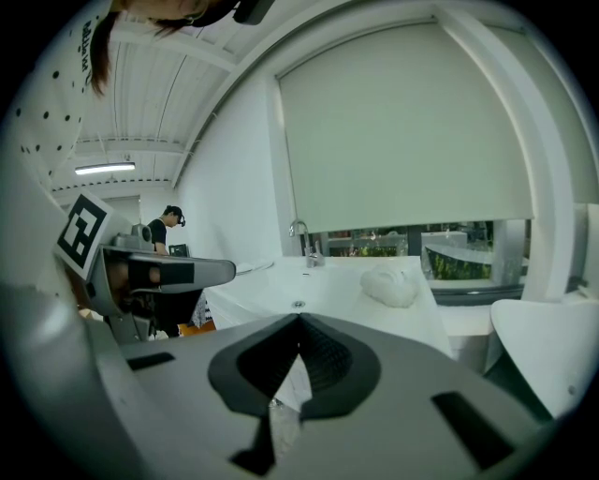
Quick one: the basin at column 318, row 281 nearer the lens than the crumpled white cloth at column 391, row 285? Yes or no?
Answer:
no
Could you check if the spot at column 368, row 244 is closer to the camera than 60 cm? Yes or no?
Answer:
no
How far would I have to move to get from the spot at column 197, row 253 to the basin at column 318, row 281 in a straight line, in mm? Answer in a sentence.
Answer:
The estimated distance from the basin at column 318, row 281 to the spot at column 197, row 253 is 2523 mm.
